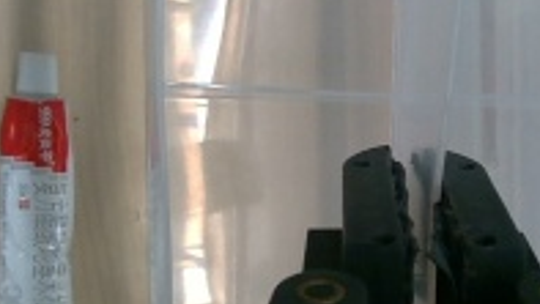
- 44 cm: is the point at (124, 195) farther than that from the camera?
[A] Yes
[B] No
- B
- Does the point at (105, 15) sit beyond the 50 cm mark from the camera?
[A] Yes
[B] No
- B
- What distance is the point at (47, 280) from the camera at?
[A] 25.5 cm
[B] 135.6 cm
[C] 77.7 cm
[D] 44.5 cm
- A
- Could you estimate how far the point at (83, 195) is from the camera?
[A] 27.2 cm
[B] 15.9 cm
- A
